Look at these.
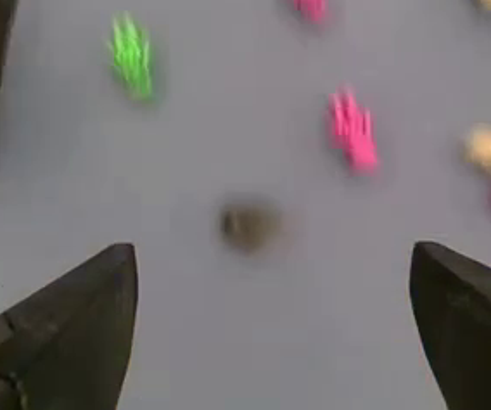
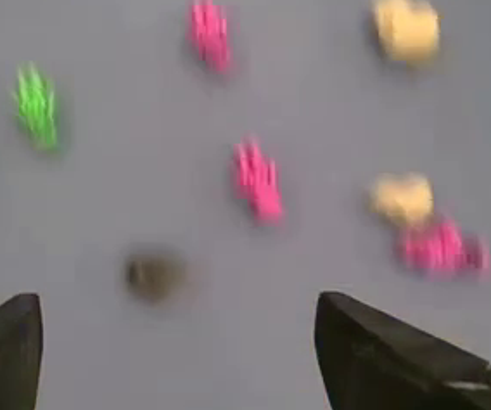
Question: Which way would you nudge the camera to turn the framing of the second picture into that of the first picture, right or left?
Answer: Left

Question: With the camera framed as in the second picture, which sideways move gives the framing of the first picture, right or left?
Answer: Left

